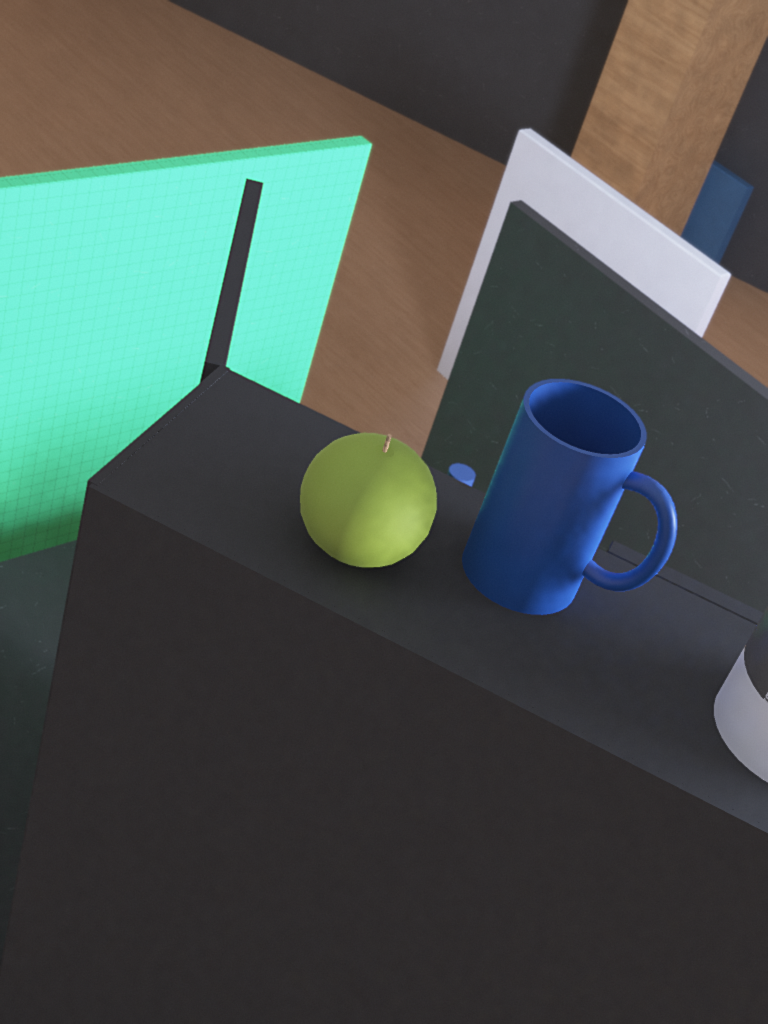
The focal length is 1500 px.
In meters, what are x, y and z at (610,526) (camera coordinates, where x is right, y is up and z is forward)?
(0.277, -0.018, 1.842)

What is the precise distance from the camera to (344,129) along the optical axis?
4.881 metres

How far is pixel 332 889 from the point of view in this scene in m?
0.889

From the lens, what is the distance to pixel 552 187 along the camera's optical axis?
3.446m

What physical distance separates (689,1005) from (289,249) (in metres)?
1.193

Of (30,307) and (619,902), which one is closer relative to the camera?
(619,902)

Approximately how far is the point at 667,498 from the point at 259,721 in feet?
0.847

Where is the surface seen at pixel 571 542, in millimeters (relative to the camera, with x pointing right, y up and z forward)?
(98, -16, 789)

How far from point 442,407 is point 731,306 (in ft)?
9.295

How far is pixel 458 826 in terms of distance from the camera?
0.821m

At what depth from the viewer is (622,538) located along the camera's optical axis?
1.832 metres

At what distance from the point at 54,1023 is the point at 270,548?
1.580 feet

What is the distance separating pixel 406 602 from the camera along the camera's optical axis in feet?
2.625

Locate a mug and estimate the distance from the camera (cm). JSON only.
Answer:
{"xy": [562, 500], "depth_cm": 77.0}

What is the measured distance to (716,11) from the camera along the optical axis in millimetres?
4053

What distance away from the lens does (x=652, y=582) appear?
870 mm

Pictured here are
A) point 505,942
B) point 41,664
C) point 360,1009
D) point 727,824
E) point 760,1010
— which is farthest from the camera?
point 41,664

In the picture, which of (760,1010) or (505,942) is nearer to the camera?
(760,1010)
